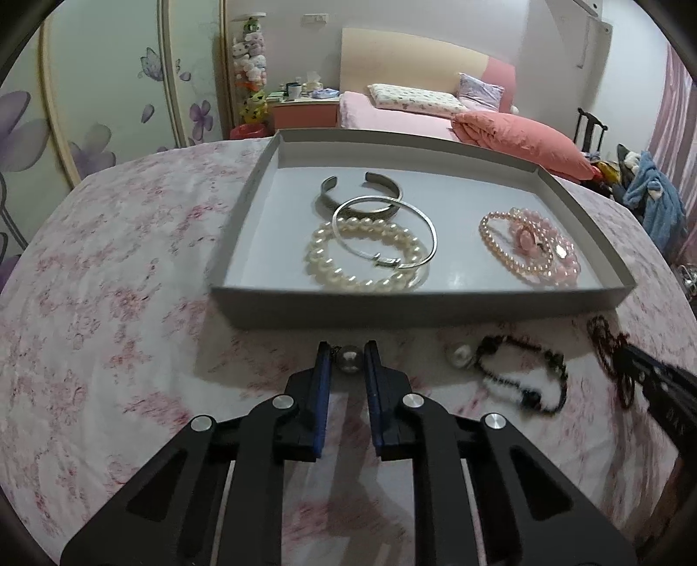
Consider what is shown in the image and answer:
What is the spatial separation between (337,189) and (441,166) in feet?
0.413

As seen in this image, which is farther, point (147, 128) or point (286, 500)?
point (147, 128)

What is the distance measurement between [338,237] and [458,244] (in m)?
0.091

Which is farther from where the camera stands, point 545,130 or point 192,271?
point 545,130

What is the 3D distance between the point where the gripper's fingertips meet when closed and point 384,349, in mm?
20

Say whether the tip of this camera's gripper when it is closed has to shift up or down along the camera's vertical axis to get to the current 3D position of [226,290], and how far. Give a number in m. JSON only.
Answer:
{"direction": "up", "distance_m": 0.032}

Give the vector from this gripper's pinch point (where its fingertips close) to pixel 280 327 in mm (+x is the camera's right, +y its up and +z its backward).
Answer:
(-34, 12, -3)

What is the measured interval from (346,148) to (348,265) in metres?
0.156

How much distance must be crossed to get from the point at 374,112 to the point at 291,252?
1553 mm

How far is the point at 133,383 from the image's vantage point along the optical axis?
10.5cm

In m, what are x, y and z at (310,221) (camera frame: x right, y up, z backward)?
(-0.027, 0.045, -0.192)

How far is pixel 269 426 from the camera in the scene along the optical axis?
0.064 metres

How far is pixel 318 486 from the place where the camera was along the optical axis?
8.8 centimetres

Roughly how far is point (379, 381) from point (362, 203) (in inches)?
5.90

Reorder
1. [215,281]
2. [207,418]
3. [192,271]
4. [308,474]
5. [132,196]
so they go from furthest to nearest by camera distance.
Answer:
1. [132,196]
2. [192,271]
3. [215,281]
4. [308,474]
5. [207,418]

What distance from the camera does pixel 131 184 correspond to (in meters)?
0.241

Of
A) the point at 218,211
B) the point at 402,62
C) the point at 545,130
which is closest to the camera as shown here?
the point at 218,211

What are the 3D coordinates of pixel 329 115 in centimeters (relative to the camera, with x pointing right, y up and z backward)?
(-12.1, 114.1, -156.9)

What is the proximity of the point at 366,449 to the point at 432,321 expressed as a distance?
0.072m

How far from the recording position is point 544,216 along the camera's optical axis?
0.770 ft

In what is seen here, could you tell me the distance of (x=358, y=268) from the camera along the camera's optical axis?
159 millimetres

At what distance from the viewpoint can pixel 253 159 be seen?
0.867 ft

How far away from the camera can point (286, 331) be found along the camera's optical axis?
5.36 inches

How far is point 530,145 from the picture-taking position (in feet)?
2.863

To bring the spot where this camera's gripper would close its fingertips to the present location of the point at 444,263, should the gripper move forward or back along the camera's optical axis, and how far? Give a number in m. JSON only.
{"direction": "forward", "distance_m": 0.043}

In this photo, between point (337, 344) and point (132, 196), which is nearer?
point (337, 344)

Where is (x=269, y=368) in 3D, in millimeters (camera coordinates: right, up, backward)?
(-38, -42, -123)
